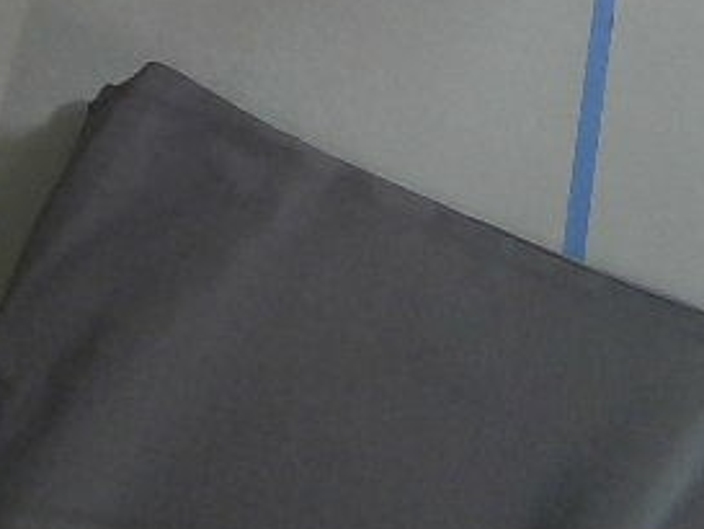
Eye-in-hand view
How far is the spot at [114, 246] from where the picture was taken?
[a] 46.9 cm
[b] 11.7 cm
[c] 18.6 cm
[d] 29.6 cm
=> d
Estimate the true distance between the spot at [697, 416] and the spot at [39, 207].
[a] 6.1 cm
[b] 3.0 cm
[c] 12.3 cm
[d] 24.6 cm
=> d
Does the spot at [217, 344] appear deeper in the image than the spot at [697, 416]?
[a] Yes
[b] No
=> b
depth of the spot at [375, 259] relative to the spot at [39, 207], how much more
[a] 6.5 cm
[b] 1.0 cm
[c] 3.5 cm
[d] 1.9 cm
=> a
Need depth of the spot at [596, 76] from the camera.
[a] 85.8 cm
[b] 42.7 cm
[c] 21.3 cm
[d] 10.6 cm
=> b
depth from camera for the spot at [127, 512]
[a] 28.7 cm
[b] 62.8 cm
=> a
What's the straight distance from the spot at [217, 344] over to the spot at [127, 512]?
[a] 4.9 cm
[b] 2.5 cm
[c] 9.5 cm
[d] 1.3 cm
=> a
